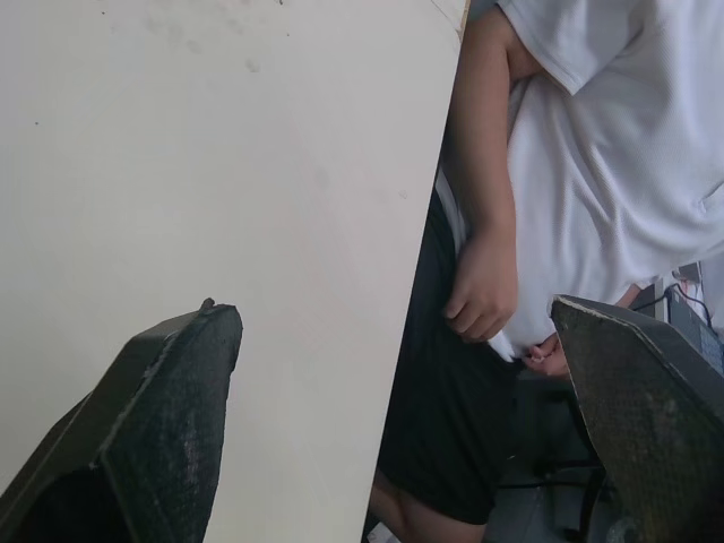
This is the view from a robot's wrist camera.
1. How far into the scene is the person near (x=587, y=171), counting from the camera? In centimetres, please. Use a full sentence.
Relative to the camera, the person near (x=587, y=171) sits at a depth of 52.4 cm.
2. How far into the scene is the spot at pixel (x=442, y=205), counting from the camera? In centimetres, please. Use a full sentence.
Relative to the camera, the spot at pixel (x=442, y=205) sits at a depth of 53.2 cm.
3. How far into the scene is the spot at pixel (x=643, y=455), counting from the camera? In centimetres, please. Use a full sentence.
Relative to the camera, the spot at pixel (x=643, y=455) sits at a depth of 7.0 cm.
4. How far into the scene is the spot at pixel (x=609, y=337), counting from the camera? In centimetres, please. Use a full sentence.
Relative to the camera, the spot at pixel (x=609, y=337) sits at a depth of 7.9 cm.
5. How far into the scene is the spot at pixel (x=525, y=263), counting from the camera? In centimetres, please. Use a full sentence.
Relative to the camera, the spot at pixel (x=525, y=263) sits at a depth of 56.2 cm.
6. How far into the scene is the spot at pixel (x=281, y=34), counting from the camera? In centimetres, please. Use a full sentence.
Relative to the camera, the spot at pixel (x=281, y=34) sits at a depth of 21.7 cm.
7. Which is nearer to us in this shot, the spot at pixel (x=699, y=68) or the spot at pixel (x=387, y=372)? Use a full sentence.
When the spot at pixel (x=699, y=68) and the spot at pixel (x=387, y=372) are compared by distance to the camera, the closer is the spot at pixel (x=387, y=372).
